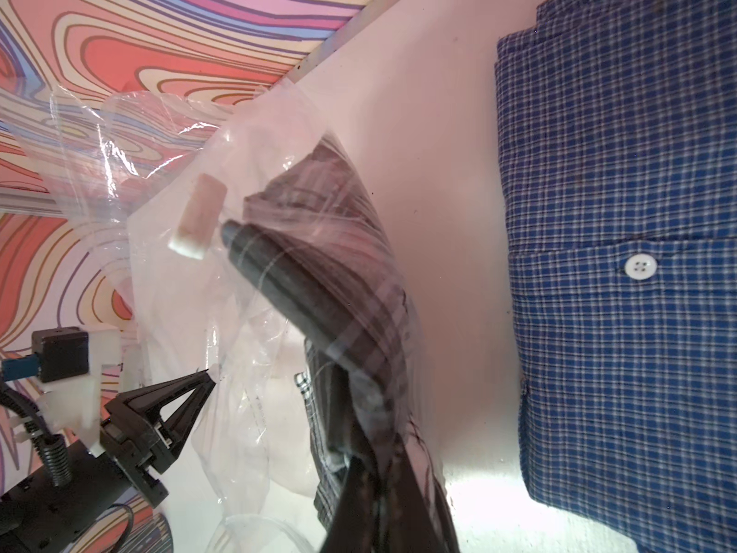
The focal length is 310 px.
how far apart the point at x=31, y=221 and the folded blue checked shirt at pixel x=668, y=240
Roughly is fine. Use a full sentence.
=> Taking depth into account, the point at x=31, y=221 and the folded blue checked shirt at pixel x=668, y=240 are 94 cm apart.
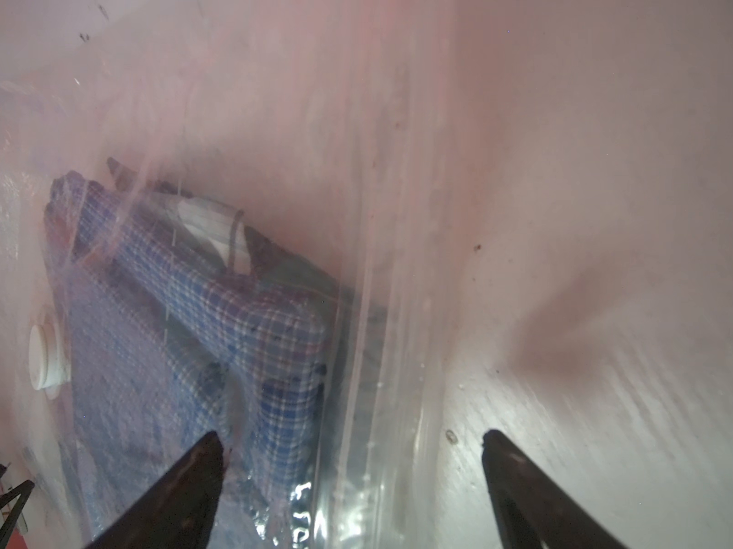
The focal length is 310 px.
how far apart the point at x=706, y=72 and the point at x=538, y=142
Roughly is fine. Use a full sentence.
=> Taking depth into account, the point at x=706, y=72 and the point at x=538, y=142 are 4 cm apart.
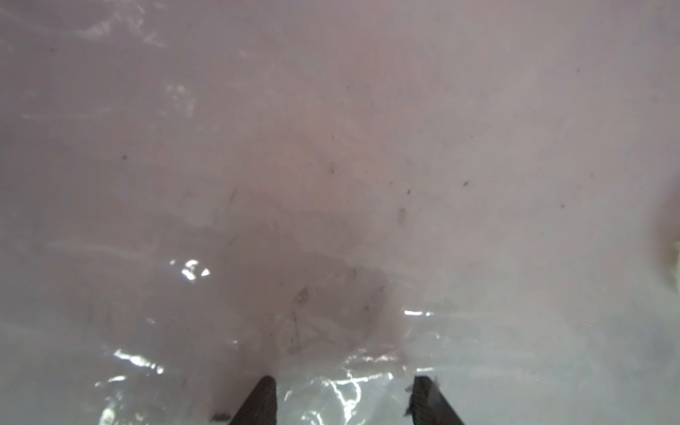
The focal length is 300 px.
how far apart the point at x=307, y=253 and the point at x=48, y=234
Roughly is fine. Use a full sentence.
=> Taking depth into account, the point at x=307, y=253 and the point at x=48, y=234 are 7 cm apart.
